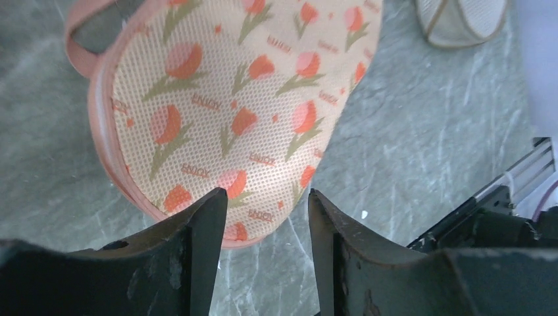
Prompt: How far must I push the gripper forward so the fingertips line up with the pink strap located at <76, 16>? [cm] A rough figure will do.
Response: ~12 centimeters.

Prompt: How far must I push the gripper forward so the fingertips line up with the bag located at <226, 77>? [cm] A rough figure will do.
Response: ~11 centimeters.

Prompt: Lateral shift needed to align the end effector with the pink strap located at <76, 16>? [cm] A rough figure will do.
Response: Left 13 centimeters.

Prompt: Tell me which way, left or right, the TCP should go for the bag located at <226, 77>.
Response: Left.

